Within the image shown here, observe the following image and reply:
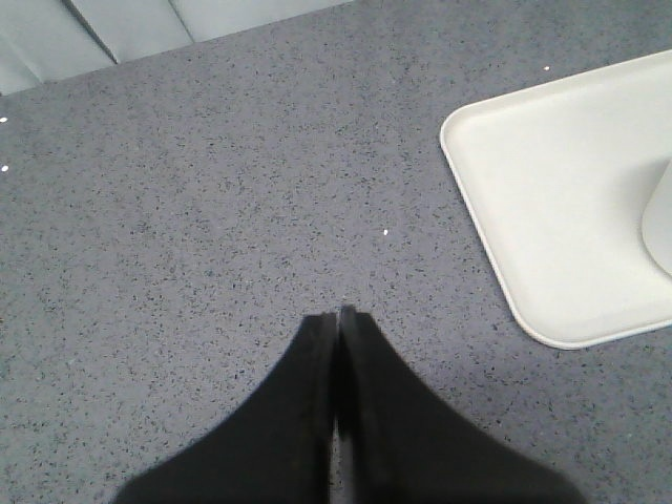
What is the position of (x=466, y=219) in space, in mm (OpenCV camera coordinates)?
(100, -7, 398)

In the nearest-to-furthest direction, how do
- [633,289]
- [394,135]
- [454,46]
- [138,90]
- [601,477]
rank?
[601,477] → [633,289] → [394,135] → [454,46] → [138,90]

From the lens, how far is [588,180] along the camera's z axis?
395mm

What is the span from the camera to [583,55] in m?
0.463

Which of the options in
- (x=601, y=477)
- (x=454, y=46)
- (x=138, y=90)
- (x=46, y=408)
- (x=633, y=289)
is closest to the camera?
(x=601, y=477)

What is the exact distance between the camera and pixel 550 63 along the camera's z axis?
46.5 cm

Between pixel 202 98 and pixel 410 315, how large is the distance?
1.037 ft

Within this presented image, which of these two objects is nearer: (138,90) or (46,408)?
(46,408)

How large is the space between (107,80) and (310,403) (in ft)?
1.904

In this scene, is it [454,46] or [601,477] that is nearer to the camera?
[601,477]

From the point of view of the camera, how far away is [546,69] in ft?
1.518

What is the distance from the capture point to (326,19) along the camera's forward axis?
55.9cm

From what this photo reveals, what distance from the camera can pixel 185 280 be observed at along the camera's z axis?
415 mm

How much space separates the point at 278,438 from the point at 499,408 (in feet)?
0.948

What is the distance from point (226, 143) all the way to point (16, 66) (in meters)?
0.275

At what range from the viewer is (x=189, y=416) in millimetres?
356

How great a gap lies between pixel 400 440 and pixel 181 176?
0.441m

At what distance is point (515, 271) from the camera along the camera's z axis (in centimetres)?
36.7

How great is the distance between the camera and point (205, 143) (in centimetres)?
49.3

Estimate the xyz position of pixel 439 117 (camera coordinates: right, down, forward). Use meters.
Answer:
(0.091, -0.099, 0.457)

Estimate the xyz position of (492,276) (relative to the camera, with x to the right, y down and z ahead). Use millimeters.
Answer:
(112, 34, 369)

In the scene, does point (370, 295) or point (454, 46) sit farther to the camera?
point (454, 46)

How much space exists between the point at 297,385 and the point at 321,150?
38.9cm
